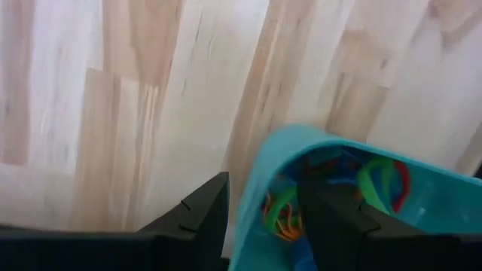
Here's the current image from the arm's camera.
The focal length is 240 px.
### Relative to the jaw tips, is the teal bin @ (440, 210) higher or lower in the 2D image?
Lower

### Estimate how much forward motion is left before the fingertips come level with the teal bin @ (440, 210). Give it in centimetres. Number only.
5.5

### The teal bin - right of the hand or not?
Yes

